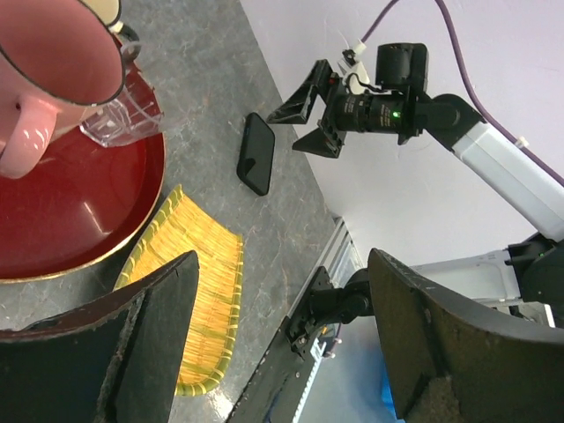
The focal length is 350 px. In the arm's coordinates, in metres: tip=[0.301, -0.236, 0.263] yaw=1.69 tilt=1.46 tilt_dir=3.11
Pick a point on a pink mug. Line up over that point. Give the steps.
Pink mug: pixel (62, 66)
Where the gripper would land: (38, 323)
Gap right in the image ~ -0.072 m (as if seen from straight overhead; perspective puts the point's pixel right of the landing spot)
Gap up in the image ~ 0.174 m
Image right, in the arm's axes = (cos(yaw), sin(yaw)) = (cos(1.69), sin(1.69)) = (-0.119, 0.993)
Image up, in the arm's axes = (-sin(yaw), cos(yaw)) = (-0.993, -0.119)
Move = gap right * image right + gap up * image up = -0.072 * (-0.119, 0.993) + 0.174 * (-0.993, -0.119) = (-0.164, -0.092) m
New position = tip + move = (0.301, -0.236) + (-0.164, -0.092) = (0.137, -0.328) m
Distance to move = sqrt((-0.164)**2 + (-0.092)**2) = 0.188 m
Lined up already (within 0.02 m)? 0.188 >= 0.02, so no
